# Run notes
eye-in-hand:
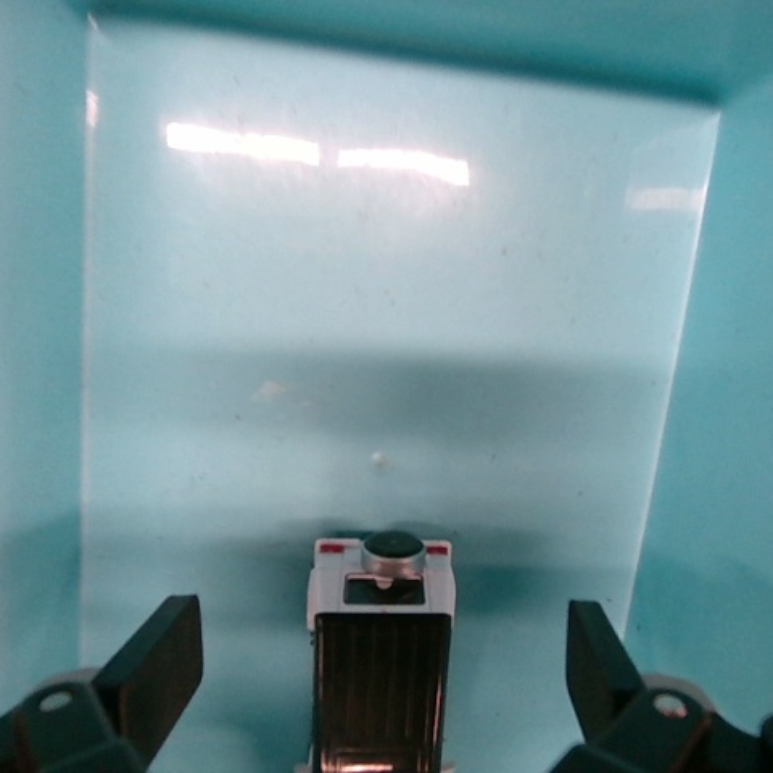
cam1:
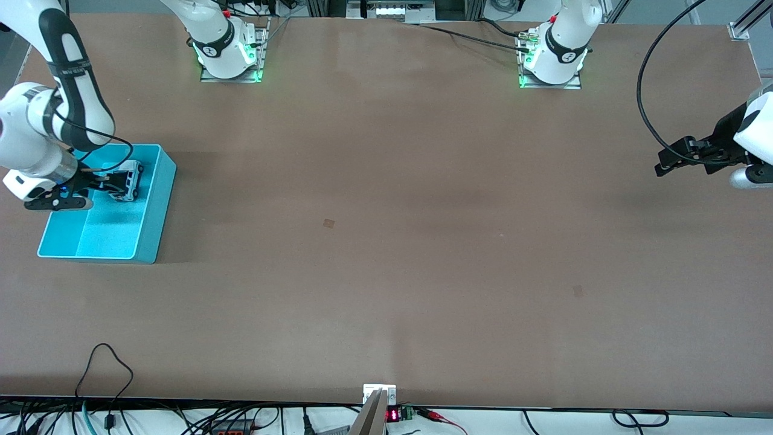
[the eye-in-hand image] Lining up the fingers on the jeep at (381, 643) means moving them 0.4 centimetres left and 2.1 centimetres down.
